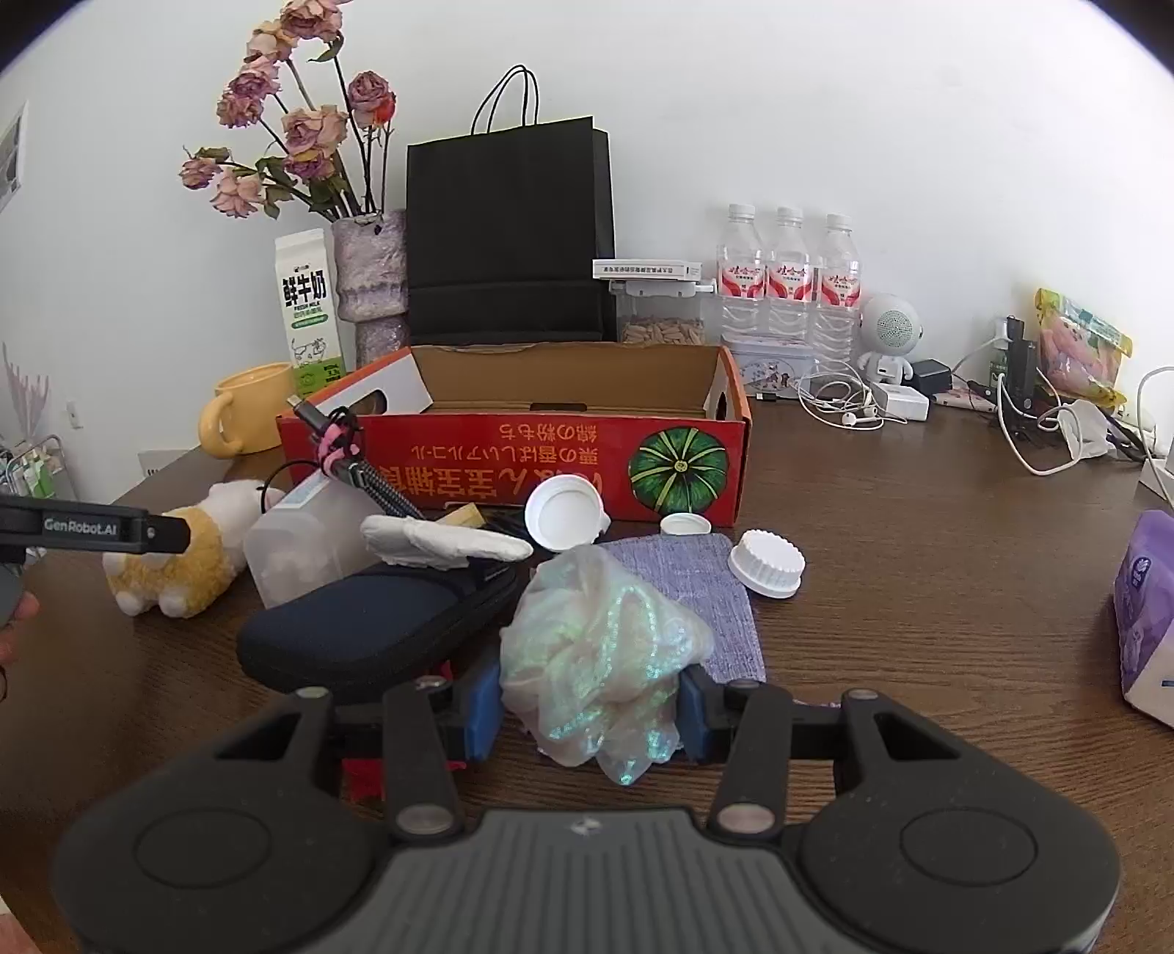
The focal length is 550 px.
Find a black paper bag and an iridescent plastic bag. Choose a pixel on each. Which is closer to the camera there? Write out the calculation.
Black paper bag: at (511, 210), depth ≈ 56.4 cm
Iridescent plastic bag: at (596, 647), depth ≈ 12.3 cm
Compare the depths: 12.3 < 56.4
Closer to the camera: iridescent plastic bag
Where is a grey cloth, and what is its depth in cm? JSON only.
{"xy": [687, 568], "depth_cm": 28.1}
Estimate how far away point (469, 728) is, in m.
0.093
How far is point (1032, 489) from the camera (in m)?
0.384
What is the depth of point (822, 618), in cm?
25.9
